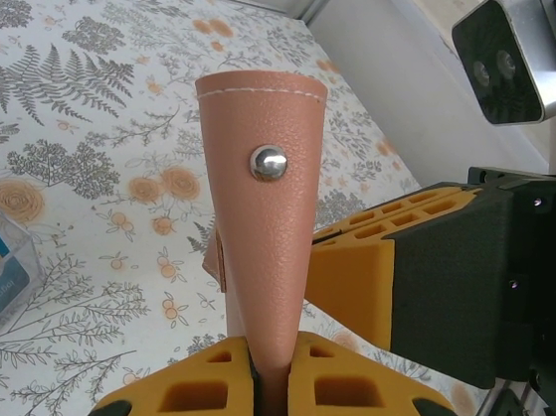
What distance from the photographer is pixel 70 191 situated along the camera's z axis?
0.315m

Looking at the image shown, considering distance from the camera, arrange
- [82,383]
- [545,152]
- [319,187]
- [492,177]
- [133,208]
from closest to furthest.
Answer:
[492,177], [82,383], [133,208], [319,187], [545,152]

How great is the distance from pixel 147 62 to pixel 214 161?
44.4 cm

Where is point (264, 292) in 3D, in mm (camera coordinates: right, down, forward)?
(-3, 15, 70)

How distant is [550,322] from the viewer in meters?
0.120

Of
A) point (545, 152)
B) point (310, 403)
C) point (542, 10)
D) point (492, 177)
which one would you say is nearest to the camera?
point (310, 403)

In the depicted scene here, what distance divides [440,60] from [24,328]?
771 mm

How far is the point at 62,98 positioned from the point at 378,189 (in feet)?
1.466

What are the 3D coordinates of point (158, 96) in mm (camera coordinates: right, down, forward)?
(-135, -126, 437)

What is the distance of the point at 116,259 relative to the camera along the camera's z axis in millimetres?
308

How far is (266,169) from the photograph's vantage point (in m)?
0.066

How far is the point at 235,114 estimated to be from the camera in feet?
0.220

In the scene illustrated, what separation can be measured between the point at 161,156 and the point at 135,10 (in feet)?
0.783

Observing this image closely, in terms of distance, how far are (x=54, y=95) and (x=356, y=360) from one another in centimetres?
38.2

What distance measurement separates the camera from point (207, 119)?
0.071 meters

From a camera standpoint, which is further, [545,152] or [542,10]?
[545,152]

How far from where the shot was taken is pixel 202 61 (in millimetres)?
525

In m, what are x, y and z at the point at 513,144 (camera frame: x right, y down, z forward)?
(0.410, -0.111, 0.692)

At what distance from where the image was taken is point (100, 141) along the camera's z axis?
35.8 centimetres

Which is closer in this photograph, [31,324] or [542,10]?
[542,10]

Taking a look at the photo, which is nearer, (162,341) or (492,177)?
(492,177)

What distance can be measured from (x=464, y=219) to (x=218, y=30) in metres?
0.574

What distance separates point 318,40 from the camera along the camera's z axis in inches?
34.80
